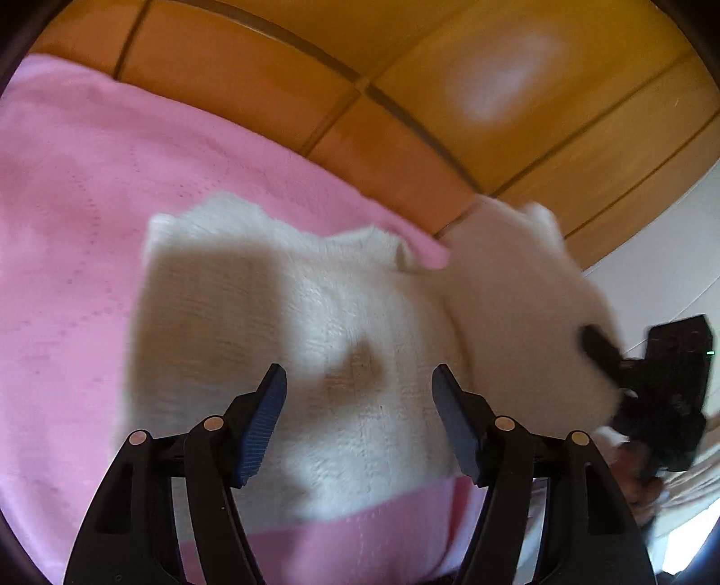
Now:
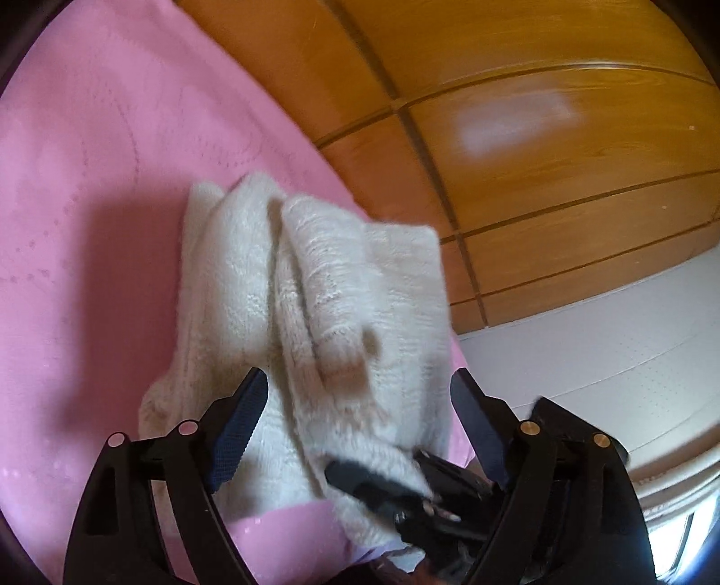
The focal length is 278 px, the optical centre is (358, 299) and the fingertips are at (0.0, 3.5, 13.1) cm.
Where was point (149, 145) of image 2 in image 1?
[107, 202]
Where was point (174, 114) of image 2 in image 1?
[128, 170]
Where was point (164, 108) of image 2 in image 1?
[117, 167]
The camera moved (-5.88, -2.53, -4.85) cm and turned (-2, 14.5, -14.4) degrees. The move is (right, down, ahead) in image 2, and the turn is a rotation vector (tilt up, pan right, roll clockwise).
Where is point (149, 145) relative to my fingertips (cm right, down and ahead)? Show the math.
Same point in image 1: (107, 202)
Lens distortion: too large to triangulate
Estimated depth ≈ 14.0 cm
Right of the camera ≈ -15.9 cm
Down from the camera ≈ -11.6 cm
From the fingertips = (right, down, depth) - fingertips = (-15.9, -11.6, 14.0) - (0.0, 3.5, 13.1) = (-15.9, -15.1, 0.9) cm
Between the fingers? no
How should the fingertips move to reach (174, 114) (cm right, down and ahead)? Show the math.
Same point in image 1: (128, 170)
Lens distortion: too large to triangulate
Estimated depth ≈ 16.4 cm
Right of the camera ≈ -16.3 cm
Down from the camera ≈ -16.3 cm
From the fingertips = (right, down, depth) - fingertips = (-16.3, -16.3, 16.4) - (0.0, 3.5, 13.1) = (-16.3, -19.8, 3.3) cm
Between the fingers? no
